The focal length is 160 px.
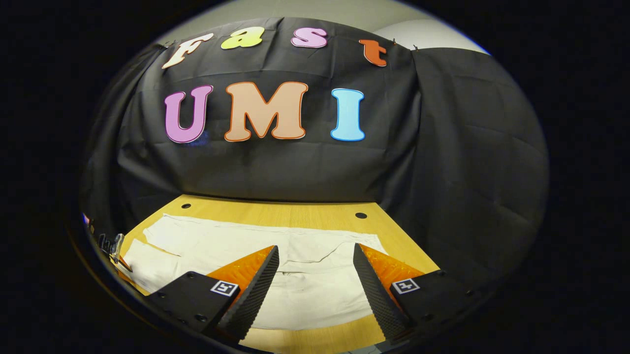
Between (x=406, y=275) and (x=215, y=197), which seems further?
(x=215, y=197)

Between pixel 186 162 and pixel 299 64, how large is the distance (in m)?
0.709

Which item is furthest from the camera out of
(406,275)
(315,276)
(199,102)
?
(199,102)

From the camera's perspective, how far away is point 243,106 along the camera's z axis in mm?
509

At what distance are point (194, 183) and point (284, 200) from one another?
18.18 inches

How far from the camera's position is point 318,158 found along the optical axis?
66.4 cm

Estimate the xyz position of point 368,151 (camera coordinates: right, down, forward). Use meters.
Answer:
(0.242, -0.155, 0.689)

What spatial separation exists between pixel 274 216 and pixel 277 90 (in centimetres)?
58.0

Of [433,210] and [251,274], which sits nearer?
[251,274]

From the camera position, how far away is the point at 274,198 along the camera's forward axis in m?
0.700

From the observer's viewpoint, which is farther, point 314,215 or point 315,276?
point 314,215

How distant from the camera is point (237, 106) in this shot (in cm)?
49.9

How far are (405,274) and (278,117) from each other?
64.9cm

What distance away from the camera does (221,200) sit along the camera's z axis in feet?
2.223

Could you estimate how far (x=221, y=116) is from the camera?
1.627 feet

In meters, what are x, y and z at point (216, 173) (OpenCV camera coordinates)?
(-0.438, -0.040, 0.597)

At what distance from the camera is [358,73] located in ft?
1.913

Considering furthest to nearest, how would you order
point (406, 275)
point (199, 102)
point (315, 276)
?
point (199, 102) > point (315, 276) > point (406, 275)

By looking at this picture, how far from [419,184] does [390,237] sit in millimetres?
451

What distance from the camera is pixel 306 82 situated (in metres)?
0.544

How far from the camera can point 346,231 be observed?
0.515 m

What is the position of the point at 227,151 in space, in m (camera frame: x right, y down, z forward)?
(-0.366, -0.139, 0.569)

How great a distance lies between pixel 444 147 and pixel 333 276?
0.788 meters
